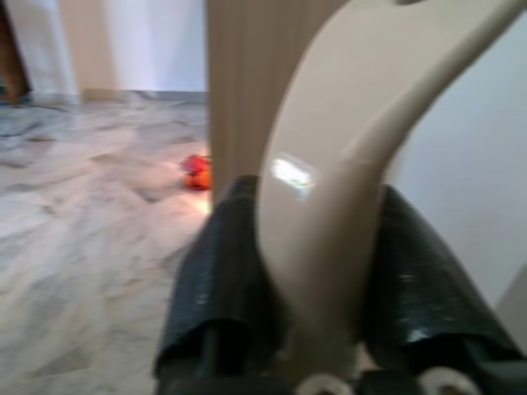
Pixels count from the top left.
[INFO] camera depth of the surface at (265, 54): 78.4 cm
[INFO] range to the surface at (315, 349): 6.3 cm
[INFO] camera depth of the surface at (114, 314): 97.2 cm
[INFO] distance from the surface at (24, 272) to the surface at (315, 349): 132.1 cm
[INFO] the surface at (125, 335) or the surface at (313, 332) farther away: the surface at (125, 335)
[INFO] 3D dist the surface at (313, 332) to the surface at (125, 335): 100.7 cm
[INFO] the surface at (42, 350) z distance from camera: 87.5 cm
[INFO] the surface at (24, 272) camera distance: 110.0 cm
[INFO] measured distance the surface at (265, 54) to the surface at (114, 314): 82.5 cm
